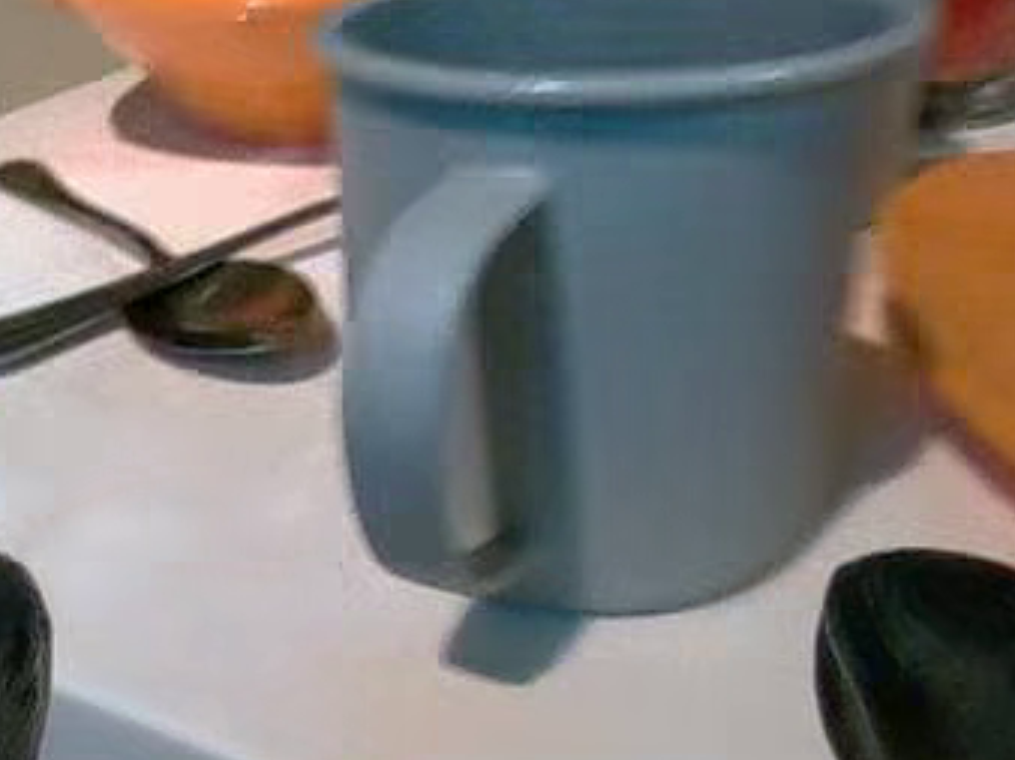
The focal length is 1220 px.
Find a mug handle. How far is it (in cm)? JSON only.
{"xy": [412, 310], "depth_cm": 14.1}
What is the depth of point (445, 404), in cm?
14.0
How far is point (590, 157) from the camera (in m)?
0.141
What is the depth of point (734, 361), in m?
0.161
